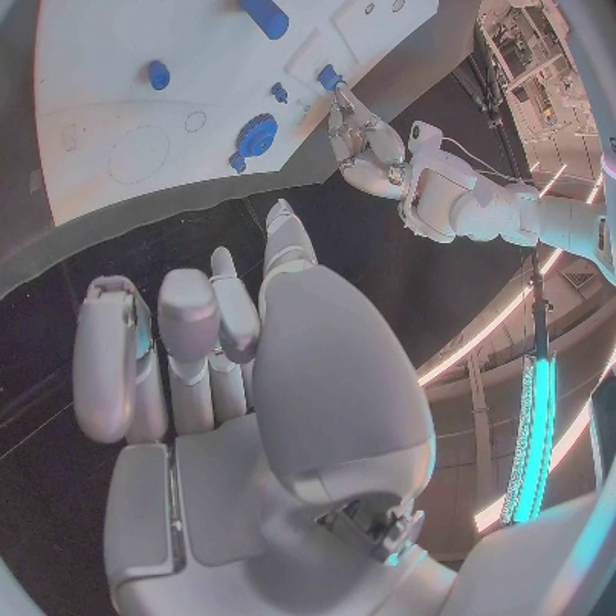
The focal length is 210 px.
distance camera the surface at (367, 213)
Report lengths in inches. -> 36.2 in
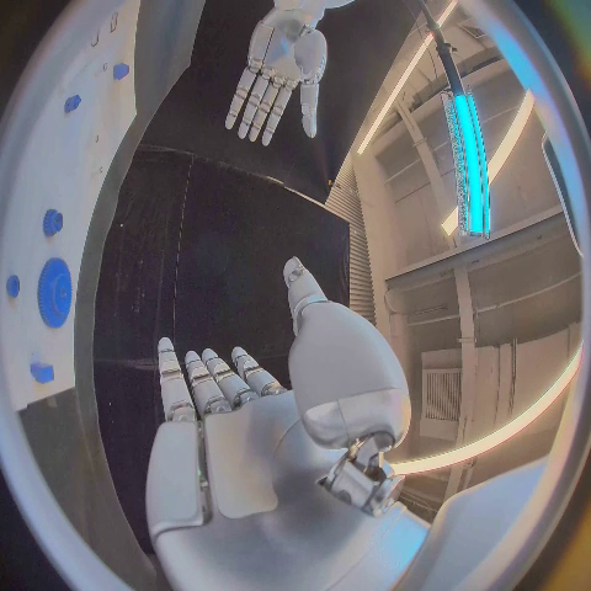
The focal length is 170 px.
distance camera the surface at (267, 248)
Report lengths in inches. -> 33.2 in
